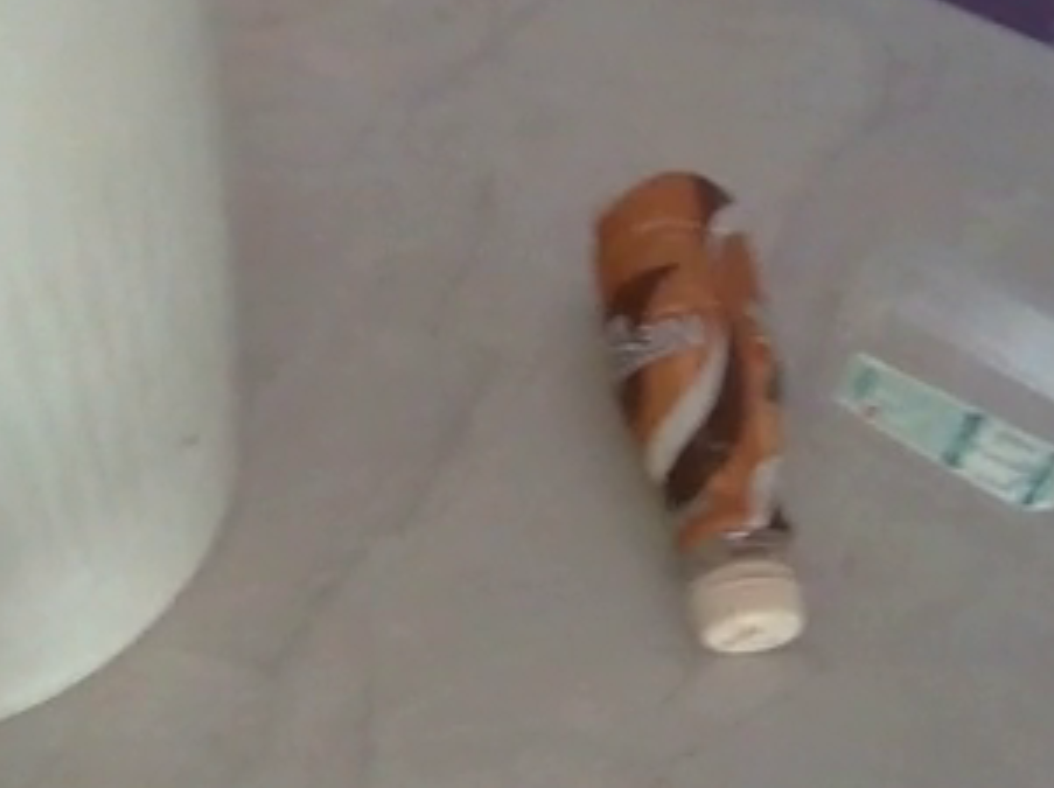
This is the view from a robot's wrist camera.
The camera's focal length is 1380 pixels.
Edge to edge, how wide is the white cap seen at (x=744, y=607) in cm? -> 3.3 centimetres
